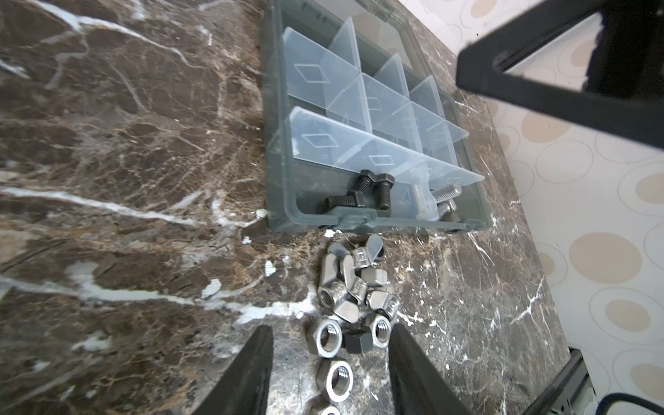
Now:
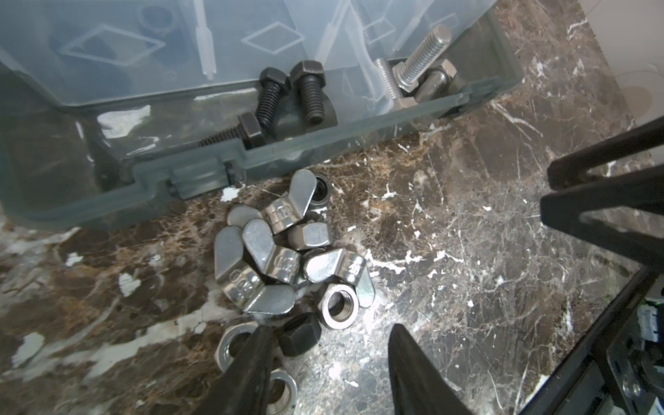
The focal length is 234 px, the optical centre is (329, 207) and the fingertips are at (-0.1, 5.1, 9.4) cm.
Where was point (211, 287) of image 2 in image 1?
[310, 290]
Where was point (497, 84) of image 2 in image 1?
[480, 224]
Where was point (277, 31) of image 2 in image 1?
[386, 158]
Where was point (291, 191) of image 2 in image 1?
[367, 245]
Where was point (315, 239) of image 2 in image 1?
[382, 279]
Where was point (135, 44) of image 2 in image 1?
[328, 142]
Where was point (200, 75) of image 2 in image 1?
[334, 161]
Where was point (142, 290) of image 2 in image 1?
[275, 275]
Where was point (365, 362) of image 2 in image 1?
[384, 383]
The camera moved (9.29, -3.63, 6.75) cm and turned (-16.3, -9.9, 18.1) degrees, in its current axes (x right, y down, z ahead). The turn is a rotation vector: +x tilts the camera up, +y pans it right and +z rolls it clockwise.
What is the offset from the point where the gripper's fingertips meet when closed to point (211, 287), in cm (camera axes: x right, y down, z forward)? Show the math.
In image 1: (310, 290)
Lens distortion: small
Without the rotation = (310, 290) rotated by (16.3, 9.9, -18.1) degrees = (365, 217)
Shift in x = 365 - 211 = 154 px
Pixels from centre = 365 - 329 = 36 px
Depth = (focal length * move right - pixels from centre * move ahead) / shift = (234 * 9.29 - 36 * 6.75) / 154 = (2173.86 - 243) / 154 = 1930.86 / 154 = 12.5 cm
Right of the camera ~ -6.3 cm
Down from the camera ~ 4.0 cm
Offset = (right, down, depth) - fingertips = (-6.3, 4.0, 12.5) - (-0.1, 5.1, 9.4) = (-6.2, -1.1, 3.1) cm
If I closed now, would that point be between the fingertips? no
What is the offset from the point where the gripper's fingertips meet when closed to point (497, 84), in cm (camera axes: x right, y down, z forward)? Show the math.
In image 1: (480, 224)
Lens distortion: small
Without the rotation = (480, 224) rotated by (16.3, 9.9, -18.1) degrees = (541, 89)
Shift in x = 541 - 497 = 44 px
Pixels from centre = 541 - 329 = 212 px
Depth = (focal length * move right - pixels from centre * move ahead) / shift = (234 * 9.29 - 212 * 6.75) / 44 = (2173.86 - 1431) / 44 = 742.86 / 44 = 16.9 cm
Right of the camera ~ 12.3 cm
Down from the camera ~ -8.3 cm
Offset = (right, down, depth) - fingertips = (12.3, -8.3, 16.9) - (-0.1, 5.1, 9.4) = (12.4, -13.4, 7.5) cm
If I closed now, would that point be between the fingertips? no
